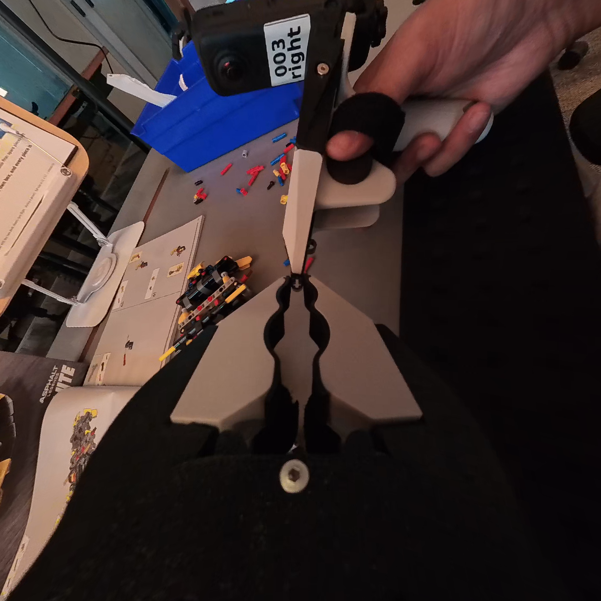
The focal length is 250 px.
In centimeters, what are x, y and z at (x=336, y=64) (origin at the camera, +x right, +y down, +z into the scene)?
(1.8, -11.6, 12.4)

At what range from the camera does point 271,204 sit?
0.322m

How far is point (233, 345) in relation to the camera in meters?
0.086

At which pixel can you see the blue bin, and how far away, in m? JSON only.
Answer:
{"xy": [208, 120], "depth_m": 0.386}

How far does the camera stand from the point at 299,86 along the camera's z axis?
1.076 ft

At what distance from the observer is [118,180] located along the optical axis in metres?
3.164

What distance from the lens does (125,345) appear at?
35.7cm

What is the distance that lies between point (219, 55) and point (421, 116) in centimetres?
13.8

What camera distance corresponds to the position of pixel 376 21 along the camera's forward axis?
163mm

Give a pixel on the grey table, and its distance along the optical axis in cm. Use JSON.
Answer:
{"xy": [247, 224], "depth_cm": 33.2}

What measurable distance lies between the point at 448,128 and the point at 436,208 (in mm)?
50

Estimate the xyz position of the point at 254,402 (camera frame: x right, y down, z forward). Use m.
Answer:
(-0.012, 0.027, 0.068)

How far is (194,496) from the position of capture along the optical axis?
0.153 ft

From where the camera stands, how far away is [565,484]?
0.106 meters

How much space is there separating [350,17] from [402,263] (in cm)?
14.7

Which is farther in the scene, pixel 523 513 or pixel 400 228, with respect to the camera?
pixel 400 228

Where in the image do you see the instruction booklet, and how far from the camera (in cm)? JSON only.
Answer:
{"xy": [152, 286], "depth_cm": 39.2}

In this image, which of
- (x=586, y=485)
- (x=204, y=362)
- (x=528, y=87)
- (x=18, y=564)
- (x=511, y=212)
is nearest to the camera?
(x=204, y=362)

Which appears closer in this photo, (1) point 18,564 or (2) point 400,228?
(2) point 400,228
